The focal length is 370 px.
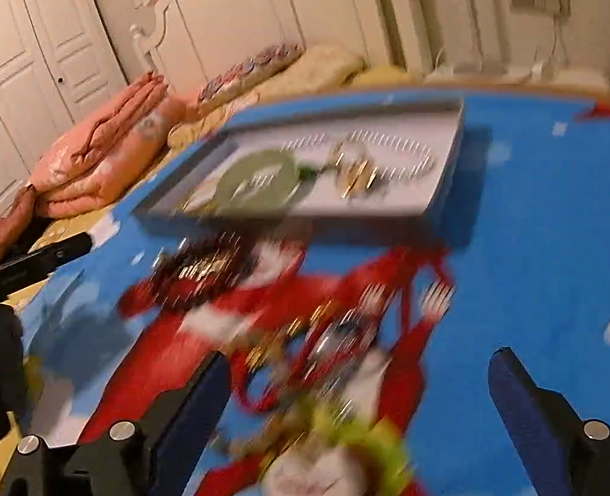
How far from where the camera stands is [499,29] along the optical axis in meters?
0.81

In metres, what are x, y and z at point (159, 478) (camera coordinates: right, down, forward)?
(-0.032, 0.047, 0.062)

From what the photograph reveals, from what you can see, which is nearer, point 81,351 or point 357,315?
point 357,315

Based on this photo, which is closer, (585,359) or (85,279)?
(585,359)

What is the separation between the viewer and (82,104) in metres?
1.91

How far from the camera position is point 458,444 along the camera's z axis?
12.3 centimetres

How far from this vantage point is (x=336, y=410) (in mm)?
156

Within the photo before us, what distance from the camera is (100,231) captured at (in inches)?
16.64

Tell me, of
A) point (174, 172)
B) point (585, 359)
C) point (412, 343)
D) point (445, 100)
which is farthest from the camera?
point (174, 172)

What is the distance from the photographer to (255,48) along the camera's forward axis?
4.377ft

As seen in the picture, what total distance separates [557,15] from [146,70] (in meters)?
1.98

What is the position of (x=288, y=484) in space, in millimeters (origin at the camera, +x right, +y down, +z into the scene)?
(-11, 101, 136)

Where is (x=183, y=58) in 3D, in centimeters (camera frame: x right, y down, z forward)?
(-63.0, -92.9, 159.3)

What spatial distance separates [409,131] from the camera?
32.7cm

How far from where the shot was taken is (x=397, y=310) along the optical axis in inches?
7.33

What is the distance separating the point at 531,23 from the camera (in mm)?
739

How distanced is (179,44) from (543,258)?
1870 millimetres

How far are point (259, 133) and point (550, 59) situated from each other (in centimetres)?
90.4

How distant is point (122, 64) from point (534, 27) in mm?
2326

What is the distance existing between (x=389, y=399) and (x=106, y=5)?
8.494 feet

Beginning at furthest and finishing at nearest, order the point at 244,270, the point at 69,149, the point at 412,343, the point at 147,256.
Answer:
the point at 69,149
the point at 147,256
the point at 244,270
the point at 412,343

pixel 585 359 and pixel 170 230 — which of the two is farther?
pixel 170 230

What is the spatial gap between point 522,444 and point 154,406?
93 mm
